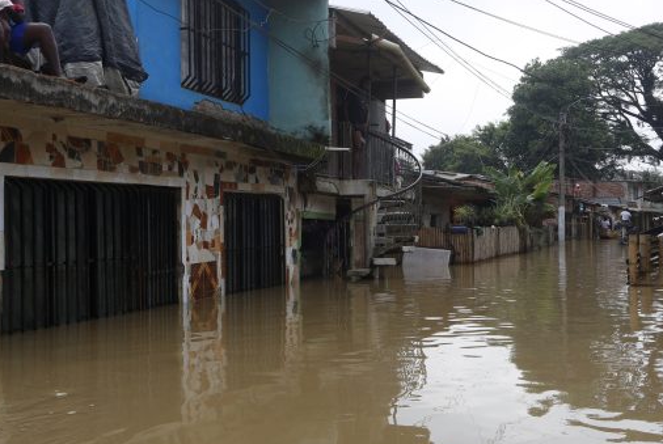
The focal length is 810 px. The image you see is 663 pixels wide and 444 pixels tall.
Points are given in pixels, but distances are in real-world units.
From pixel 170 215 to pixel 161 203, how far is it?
0.82ft

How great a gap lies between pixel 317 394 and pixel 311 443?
126 centimetres

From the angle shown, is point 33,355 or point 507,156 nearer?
point 33,355

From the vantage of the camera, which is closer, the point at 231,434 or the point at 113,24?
the point at 231,434

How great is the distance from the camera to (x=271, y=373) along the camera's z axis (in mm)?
6833

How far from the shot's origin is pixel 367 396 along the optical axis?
5.90 meters

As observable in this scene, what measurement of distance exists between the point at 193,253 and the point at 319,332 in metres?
3.80

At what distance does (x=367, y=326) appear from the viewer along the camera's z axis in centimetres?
988

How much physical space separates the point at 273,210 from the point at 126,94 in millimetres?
6406

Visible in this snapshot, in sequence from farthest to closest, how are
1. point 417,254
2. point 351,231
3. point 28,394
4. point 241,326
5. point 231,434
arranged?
point 417,254
point 351,231
point 241,326
point 28,394
point 231,434

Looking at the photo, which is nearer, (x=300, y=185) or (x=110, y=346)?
(x=110, y=346)

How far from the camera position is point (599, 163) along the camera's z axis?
1784 inches

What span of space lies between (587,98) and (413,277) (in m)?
26.3

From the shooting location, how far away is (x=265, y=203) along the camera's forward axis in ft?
50.5

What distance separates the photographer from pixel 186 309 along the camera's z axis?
1153 cm

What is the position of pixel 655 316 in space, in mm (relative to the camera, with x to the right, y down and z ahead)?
(4311, 1254, 10623)

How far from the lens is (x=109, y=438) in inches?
190

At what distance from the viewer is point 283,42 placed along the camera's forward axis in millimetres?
15645

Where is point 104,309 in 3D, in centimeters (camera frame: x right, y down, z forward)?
(-298, 115, 1065)

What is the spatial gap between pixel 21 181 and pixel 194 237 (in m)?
3.63

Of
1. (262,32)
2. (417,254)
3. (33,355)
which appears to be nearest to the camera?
(33,355)

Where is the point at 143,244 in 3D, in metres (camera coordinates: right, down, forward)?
(-2.66, 0.32, 11.49)

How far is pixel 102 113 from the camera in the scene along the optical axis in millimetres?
8898
